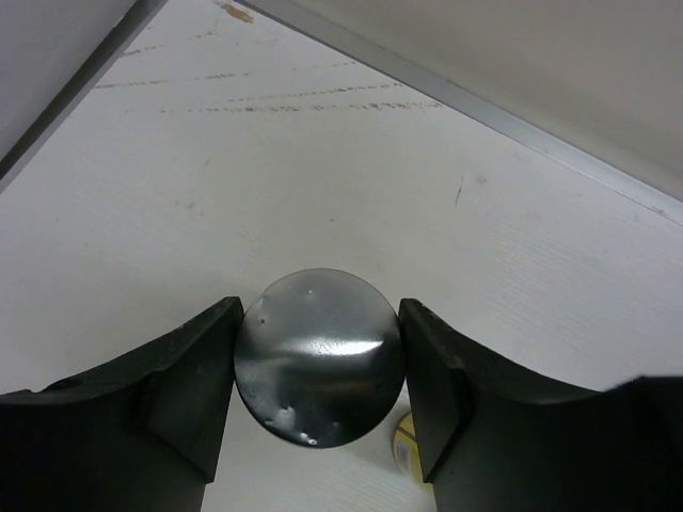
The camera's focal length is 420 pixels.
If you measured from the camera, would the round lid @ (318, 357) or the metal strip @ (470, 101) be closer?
the round lid
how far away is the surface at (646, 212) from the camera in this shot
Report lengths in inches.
12.6in
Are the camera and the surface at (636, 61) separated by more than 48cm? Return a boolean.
false
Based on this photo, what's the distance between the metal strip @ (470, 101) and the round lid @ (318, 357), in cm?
29.4cm
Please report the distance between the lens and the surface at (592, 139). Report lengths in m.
0.337m
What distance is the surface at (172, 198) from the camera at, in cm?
30.6cm
